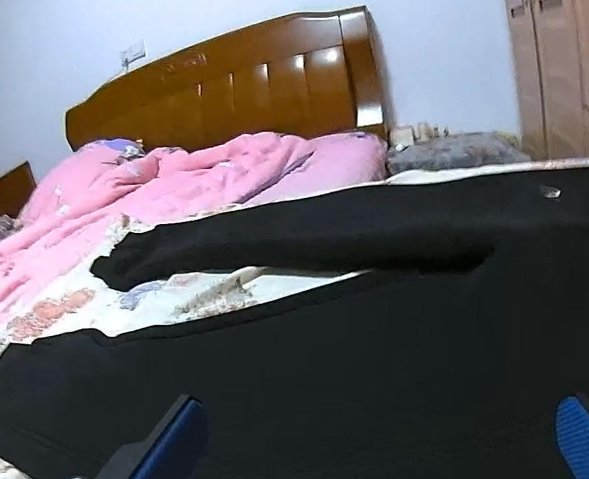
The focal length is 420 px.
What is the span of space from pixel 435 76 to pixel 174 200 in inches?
51.46

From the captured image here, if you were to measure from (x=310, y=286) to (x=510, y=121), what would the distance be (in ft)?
5.789

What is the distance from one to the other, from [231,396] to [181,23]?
2.165 meters

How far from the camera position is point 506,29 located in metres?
1.599

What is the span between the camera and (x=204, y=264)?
561mm

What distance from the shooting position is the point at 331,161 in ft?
4.586

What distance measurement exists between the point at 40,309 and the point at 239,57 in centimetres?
163.2

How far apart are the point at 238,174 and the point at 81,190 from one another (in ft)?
2.452

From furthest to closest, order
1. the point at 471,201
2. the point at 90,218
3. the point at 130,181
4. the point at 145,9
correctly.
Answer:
1. the point at 145,9
2. the point at 130,181
3. the point at 90,218
4. the point at 471,201

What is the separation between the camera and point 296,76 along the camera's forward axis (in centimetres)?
182.3

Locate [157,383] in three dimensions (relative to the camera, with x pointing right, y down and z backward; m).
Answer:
(-0.120, 0.116, -0.332)

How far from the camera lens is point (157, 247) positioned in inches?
26.00

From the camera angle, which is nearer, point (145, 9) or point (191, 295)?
point (191, 295)

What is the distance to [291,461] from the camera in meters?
0.232

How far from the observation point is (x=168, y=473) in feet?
0.285

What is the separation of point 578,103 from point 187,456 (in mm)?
1299

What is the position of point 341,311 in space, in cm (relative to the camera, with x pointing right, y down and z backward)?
(4.1, 6.3, -36.6)

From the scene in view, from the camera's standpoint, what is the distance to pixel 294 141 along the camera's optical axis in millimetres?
1584

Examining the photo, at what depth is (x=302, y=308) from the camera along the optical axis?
38.9 centimetres

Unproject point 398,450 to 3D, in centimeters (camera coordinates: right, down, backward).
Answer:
(5.6, 12.0, -21.6)

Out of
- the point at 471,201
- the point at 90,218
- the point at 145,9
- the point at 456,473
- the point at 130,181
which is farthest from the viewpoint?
the point at 145,9

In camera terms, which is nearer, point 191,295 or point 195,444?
point 195,444

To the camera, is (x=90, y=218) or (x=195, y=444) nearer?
(x=195, y=444)
